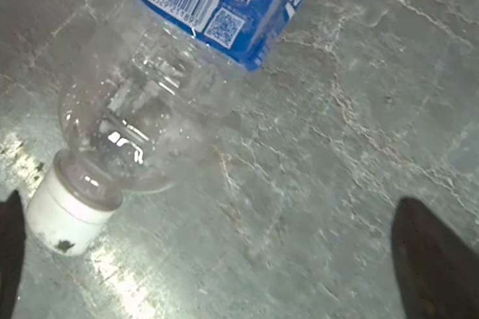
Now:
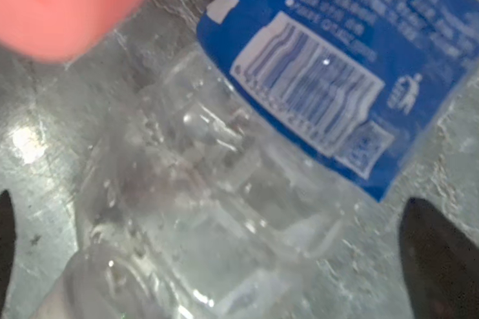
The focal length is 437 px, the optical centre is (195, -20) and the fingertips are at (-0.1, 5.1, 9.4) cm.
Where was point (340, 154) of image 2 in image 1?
[207, 31]
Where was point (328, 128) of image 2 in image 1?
[194, 12]
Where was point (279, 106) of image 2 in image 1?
[165, 4]
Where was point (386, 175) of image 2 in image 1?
[243, 44]
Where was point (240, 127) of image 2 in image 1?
[152, 32]
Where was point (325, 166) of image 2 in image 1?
[198, 39]
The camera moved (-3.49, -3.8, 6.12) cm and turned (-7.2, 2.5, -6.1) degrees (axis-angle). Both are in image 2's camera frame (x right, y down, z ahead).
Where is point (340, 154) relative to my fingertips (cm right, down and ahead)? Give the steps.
Match in image 1: (207, 31)
Lens distortion: small
With the camera's turn undone = (207, 31) rotated by (7.2, -2.5, 6.1) degrees = (185, -24)
Parallax in y = -24 - 154 = -178 px
Pixels from centre = -24 - (-20) = -4 px
Depth = (focal length · move down - pixels from centre · move ahead) / parallax = (437 · (-3.8) - (-4) · 6.12) / (-178) = (-1660.6 - (-24.48)) / (-178) = -1636.12 / (-178) = 9.2 cm
Right of the camera ≈ 3.1 cm
Down from the camera ≈ 3.4 cm
Offset = (right, down, depth) - fingertips = (3.1, 3.4, 9.2) - (-0.1, 5.1, 9.4) = (3.2, -1.7, -0.2) cm
Between the fingers? maybe
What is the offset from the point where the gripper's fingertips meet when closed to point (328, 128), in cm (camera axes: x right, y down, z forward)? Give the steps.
Match in image 1: (194, 12)
Lens distortion: small
With the camera's turn undone = (194, 12) rotated by (7.2, -2.5, 6.1) degrees = (174, -44)
Parallax in y = -44 - 128 = -172 px
Pixels from centre = -44 - (-20) = -24 px
Depth = (focal length · move down - pixels from centre · move ahead) / parallax = (437 · (-3.8) - (-24) · 6.12) / (-172) = (-1660.6 - (-146.88)) / (-172) = -1513.72 / (-172) = 8.8 cm
Right of the camera ≈ 2.7 cm
Down from the camera ≈ 2.8 cm
Offset = (right, down, depth) - fingertips = (2.7, 2.8, 8.8) - (-0.1, 5.1, 9.4) = (2.8, -2.3, -0.6) cm
Between the fingers? no
